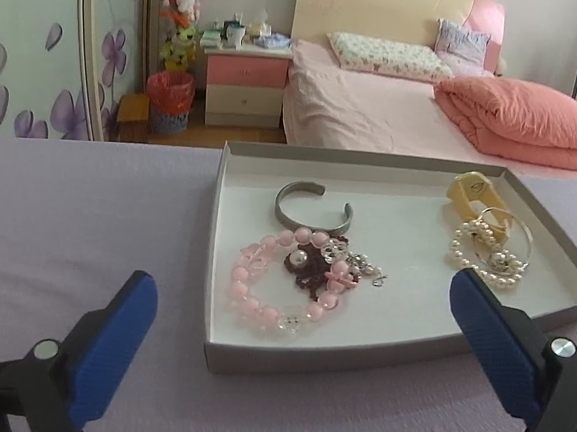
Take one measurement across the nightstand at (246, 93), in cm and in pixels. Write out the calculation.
True size ≈ 46.6 cm
Edge pixels: (245, 126), (249, 43)
Apparent size = √((249 - 245)² + (126 - 43)²) = 83 px
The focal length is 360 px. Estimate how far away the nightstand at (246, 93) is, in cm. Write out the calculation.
Depth = focal length × true size / apparent size = 360 × 46.6 / 83 = 202.1 cm
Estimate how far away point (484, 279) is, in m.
0.263
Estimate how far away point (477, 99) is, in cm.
128.0
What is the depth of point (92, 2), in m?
1.067
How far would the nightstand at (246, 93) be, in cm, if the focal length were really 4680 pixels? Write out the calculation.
Depth = focal length × true size / apparent size = 4680 × 46.6 / 83 = 2627.6 cm
